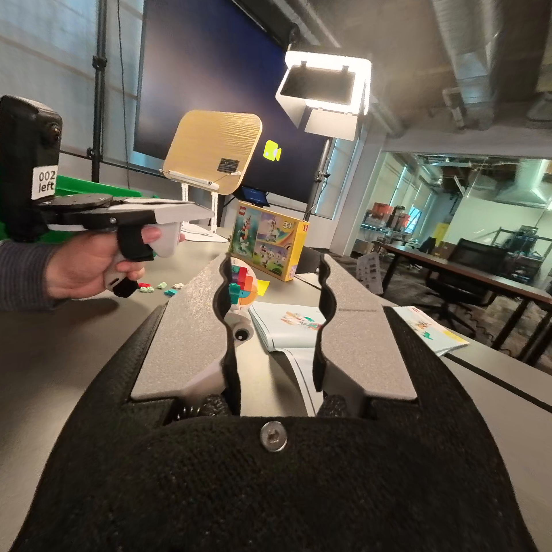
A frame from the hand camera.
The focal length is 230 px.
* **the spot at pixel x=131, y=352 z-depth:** 0.07 meters
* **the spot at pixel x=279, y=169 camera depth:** 2.03 meters
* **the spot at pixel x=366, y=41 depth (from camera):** 3.12 meters
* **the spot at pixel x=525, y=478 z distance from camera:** 0.20 meters
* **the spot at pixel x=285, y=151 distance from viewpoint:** 2.01 meters
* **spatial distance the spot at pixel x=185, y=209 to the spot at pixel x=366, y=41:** 4.41 meters
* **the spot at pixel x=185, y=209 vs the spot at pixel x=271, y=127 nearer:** The spot at pixel x=185, y=209
